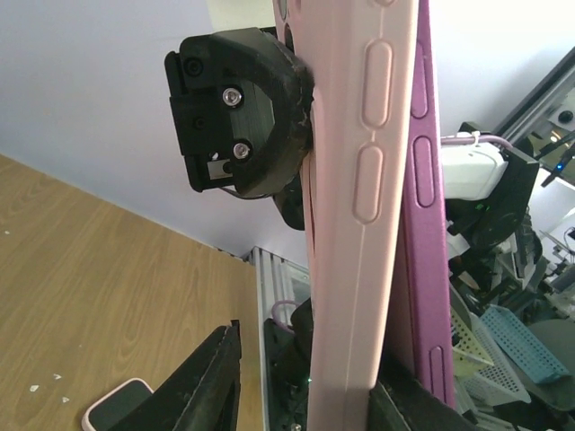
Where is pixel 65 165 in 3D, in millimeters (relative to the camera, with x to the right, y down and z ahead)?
(-402, -98, 636)

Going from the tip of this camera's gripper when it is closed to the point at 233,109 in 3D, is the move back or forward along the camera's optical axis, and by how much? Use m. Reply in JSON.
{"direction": "forward", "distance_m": 0.051}

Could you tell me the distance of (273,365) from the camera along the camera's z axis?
55.0 centimetres

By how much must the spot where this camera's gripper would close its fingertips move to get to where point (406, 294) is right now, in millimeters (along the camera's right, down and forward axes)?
(22, -20, -28)

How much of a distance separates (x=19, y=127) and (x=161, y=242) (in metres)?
0.31

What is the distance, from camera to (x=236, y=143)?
151 mm

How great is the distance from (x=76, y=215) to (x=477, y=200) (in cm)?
57.3

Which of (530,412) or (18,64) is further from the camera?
(530,412)

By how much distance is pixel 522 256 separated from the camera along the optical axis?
2.155 ft

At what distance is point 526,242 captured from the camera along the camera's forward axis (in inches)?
26.27

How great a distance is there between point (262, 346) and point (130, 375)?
220 mm

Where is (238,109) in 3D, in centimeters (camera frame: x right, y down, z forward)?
(-2.0, -4.5, 14.6)

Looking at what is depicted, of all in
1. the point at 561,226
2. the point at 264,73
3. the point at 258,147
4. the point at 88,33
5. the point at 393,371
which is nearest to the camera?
the point at 393,371

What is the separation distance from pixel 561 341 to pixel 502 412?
1.690 ft

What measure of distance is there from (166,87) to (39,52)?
7.59 inches

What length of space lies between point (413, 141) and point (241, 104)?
98 mm

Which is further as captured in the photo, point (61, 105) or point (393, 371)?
point (61, 105)

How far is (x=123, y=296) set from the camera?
493 millimetres

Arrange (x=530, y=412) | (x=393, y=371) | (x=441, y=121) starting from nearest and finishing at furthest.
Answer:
(x=393, y=371)
(x=441, y=121)
(x=530, y=412)

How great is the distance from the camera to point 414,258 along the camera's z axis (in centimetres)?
6.4

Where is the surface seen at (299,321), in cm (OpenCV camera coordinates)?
(1.9, 14.3, 49.7)

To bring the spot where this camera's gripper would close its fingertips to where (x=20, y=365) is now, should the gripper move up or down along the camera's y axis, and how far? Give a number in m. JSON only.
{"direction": "down", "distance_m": 0.115}

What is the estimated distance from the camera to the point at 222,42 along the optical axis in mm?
128

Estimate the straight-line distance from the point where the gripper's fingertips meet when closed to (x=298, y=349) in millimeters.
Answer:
456

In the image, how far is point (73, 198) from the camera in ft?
1.91

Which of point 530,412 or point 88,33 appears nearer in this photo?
point 88,33

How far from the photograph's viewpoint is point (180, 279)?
58.4cm
